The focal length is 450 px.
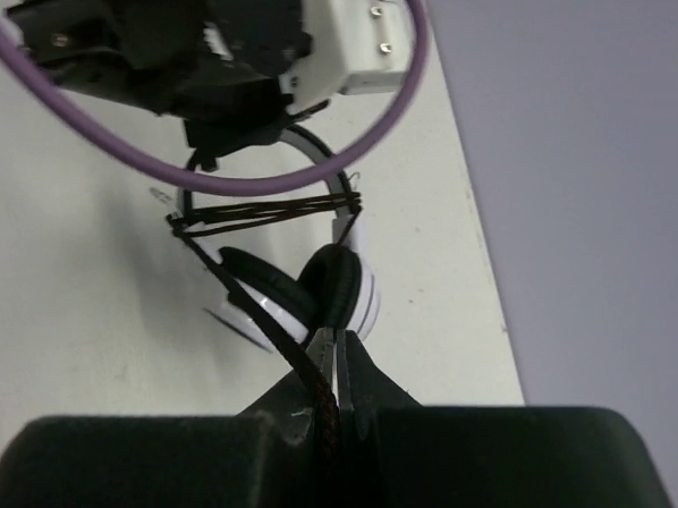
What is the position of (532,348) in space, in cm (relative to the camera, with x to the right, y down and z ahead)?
(31.6, 15.5, 72.3)

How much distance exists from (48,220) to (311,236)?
0.274 metres

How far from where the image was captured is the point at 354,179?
0.607 m

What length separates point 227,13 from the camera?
156mm

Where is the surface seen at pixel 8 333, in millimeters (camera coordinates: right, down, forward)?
(-264, 64, 350)

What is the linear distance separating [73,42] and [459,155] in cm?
67.1

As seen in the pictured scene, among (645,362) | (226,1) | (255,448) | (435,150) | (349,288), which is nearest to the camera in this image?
(255,448)

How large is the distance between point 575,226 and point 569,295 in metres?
0.105

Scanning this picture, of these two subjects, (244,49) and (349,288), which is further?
(349,288)

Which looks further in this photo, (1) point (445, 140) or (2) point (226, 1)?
(1) point (445, 140)

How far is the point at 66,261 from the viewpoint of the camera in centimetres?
38.4

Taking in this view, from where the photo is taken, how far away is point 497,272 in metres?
0.755

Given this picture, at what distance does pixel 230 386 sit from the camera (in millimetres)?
452

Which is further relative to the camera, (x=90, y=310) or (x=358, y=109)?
(x=358, y=109)

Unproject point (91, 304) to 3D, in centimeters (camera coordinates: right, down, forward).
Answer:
(-21.9, 4.5, 39.0)

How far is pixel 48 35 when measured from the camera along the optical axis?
18.9 cm

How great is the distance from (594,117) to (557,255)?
201 mm

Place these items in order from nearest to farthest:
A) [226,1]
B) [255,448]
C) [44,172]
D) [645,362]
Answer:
[255,448], [226,1], [44,172], [645,362]

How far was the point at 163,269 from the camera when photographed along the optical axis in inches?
17.05

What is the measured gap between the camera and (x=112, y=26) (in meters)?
0.174

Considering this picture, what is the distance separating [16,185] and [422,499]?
1.468 feet

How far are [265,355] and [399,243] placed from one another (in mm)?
261

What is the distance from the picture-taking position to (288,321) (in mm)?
327
